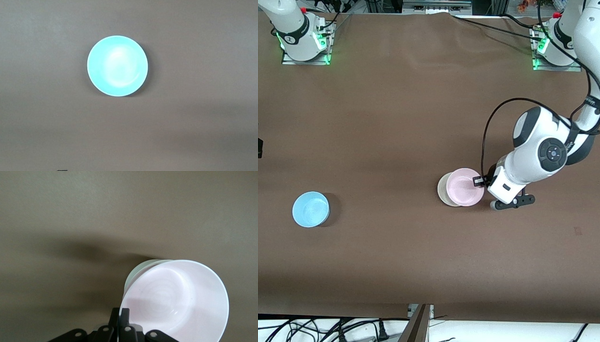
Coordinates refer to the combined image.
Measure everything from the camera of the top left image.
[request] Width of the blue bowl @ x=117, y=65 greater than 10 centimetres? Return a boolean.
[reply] True
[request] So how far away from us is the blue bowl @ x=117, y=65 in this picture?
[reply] Roughly 18.6 inches
